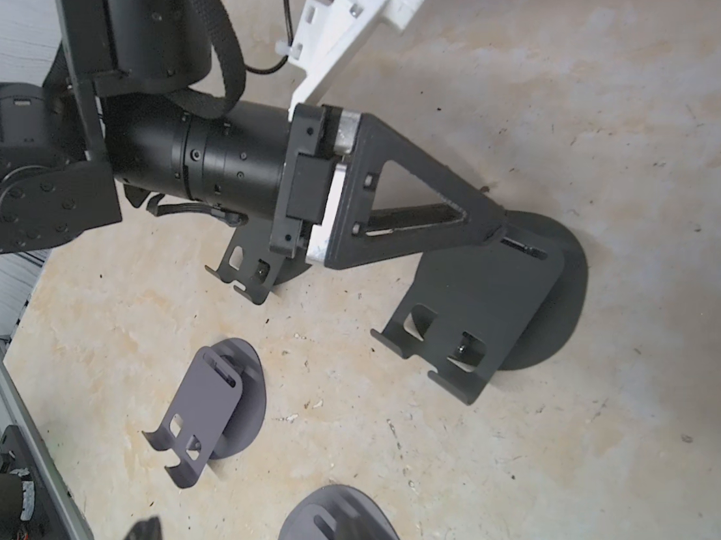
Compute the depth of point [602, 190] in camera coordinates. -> 25.0 centimetres
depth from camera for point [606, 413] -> 22.3 centimetres
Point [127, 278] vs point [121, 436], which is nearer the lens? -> point [121, 436]
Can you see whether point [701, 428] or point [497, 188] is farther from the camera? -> point [497, 188]
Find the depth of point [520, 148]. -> 27.4 centimetres
